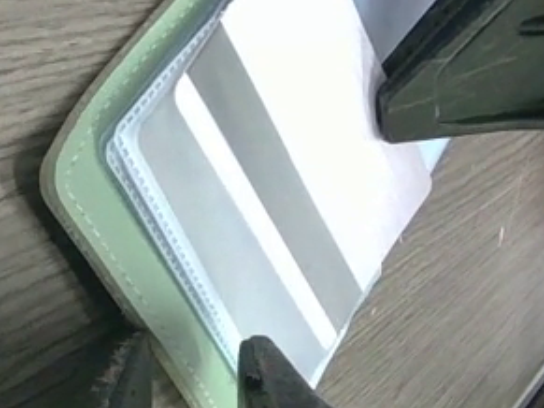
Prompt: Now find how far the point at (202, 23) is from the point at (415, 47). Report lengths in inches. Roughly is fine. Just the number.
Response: 2

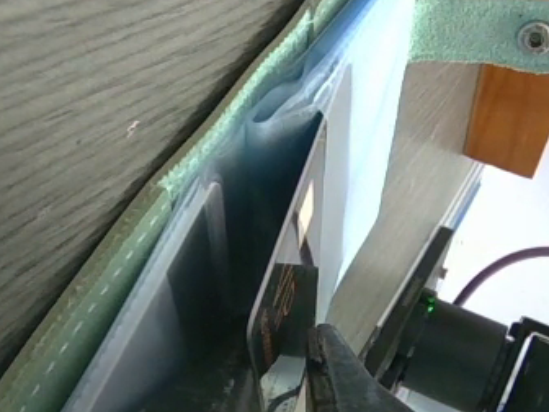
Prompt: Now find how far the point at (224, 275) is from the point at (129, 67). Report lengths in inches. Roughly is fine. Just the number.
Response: 2

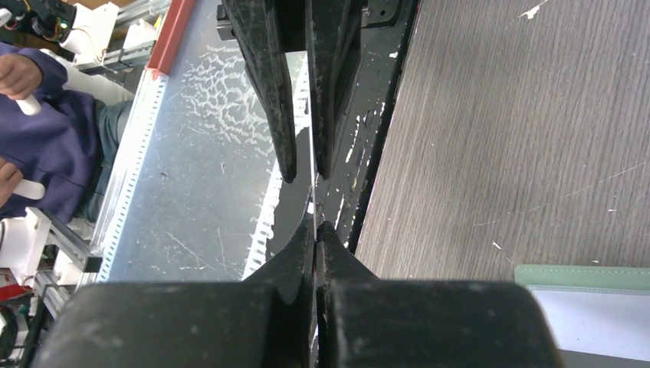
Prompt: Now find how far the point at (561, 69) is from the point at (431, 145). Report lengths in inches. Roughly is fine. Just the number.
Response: 4

